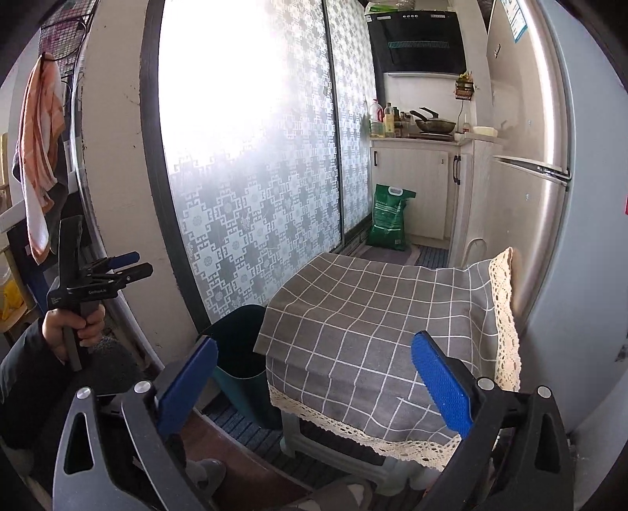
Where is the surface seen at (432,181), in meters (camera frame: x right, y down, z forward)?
(0.751, -0.530, 1.324)

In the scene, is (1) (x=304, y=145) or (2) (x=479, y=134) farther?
(1) (x=304, y=145)

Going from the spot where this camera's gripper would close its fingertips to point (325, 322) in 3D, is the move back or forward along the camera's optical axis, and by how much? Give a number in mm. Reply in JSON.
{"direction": "forward", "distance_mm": 173}

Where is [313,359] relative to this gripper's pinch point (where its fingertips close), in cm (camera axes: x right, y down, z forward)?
(-0.2, 7.8, 15.1)

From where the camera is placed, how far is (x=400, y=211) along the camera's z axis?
57.20 inches

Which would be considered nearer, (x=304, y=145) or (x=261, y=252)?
(x=261, y=252)

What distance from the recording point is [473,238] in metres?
0.595

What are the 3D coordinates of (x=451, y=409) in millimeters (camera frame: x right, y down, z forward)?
(51, 52, 65)

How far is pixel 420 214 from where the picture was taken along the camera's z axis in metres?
1.469

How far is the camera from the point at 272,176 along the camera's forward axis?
772mm

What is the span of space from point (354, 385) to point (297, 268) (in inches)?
31.22

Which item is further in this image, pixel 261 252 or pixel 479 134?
pixel 261 252

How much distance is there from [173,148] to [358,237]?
124.9 centimetres

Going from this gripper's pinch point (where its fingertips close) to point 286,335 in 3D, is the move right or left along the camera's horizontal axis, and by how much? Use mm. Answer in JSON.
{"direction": "left", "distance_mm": 37}

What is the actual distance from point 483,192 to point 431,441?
619mm

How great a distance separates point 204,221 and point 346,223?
100.1cm

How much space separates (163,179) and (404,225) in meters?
1.412

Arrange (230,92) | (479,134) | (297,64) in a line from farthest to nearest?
(297,64), (230,92), (479,134)

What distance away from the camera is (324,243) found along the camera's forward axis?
119.2 centimetres

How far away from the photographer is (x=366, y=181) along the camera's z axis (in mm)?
1627

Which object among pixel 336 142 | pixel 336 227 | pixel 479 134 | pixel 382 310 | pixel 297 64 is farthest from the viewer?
pixel 336 227

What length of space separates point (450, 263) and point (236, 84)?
114.3cm

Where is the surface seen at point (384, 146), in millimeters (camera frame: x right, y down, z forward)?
(464, -778, 1399)

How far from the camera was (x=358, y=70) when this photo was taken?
1.231m

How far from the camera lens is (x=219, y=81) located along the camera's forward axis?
19.03 inches

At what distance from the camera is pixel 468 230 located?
0.602 m

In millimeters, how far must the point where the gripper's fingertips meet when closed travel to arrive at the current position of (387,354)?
159
